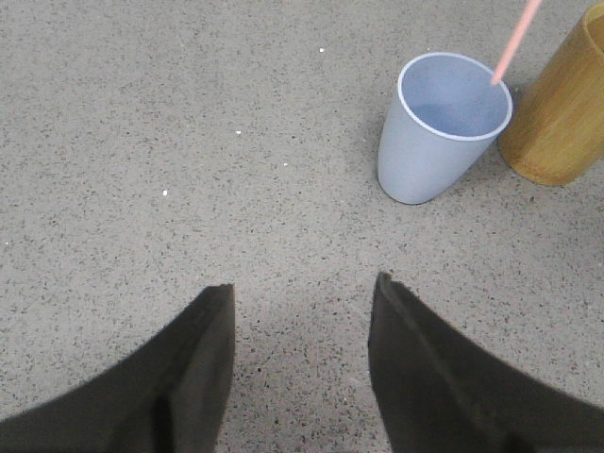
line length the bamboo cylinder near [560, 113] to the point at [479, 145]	109 millimeters
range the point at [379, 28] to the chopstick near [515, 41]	239 millimeters
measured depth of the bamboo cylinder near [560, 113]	360 millimeters
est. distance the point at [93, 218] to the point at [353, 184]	208 millimeters
